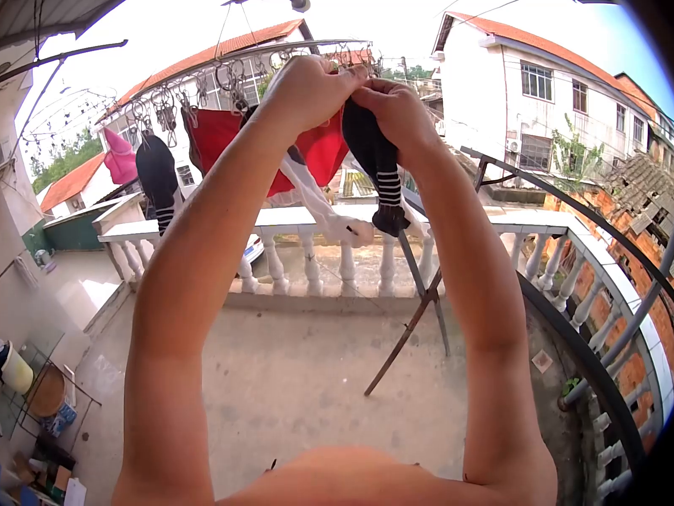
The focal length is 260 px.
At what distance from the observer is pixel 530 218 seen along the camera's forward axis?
1354 mm

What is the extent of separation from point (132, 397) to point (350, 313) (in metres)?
1.795

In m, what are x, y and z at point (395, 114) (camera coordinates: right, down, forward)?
(0.058, -0.130, 0.217)

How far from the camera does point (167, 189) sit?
0.254 meters

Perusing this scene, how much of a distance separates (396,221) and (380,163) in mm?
80

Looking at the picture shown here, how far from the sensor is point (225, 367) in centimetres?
150.8

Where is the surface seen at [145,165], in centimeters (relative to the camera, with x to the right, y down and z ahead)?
(-23.5, -11.1, 24.5)

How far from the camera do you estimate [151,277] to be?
0.154 m

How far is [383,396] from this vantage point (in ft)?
4.445

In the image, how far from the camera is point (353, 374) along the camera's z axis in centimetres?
149.5

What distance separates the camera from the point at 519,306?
0.216 m

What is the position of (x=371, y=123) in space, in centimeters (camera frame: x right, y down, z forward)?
(4.0, -13.5, 24.8)

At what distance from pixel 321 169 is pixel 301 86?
0.336 m

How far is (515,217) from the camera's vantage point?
53.45 inches

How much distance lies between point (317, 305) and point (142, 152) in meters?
1.744

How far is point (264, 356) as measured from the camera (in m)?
1.605
